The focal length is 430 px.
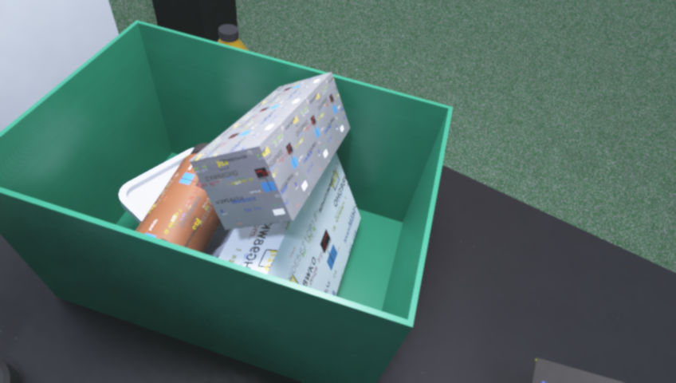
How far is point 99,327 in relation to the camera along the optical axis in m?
0.492

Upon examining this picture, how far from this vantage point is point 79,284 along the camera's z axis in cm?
44.9

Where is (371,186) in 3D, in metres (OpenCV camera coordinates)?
(0.047, -0.007, 0.593)

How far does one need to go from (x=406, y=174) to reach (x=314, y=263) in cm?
17.8

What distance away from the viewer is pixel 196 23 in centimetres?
171.4

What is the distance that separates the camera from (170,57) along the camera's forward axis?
524 mm

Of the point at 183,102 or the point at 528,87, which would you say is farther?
the point at 528,87

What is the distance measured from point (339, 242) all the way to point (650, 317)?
0.439 m

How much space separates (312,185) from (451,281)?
296 mm

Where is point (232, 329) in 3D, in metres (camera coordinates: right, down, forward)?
(-0.103, 0.133, 0.415)

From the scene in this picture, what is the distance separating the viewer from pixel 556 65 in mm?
2421

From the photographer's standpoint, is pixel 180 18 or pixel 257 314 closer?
pixel 257 314

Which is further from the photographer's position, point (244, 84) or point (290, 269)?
point (244, 84)

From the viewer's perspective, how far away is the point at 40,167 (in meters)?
0.422

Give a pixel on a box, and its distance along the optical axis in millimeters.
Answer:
(273,154), 328 millimeters

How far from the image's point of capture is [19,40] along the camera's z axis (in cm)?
77.5

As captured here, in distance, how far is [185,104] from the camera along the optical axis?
578mm

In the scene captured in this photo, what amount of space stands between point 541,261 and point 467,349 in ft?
0.627
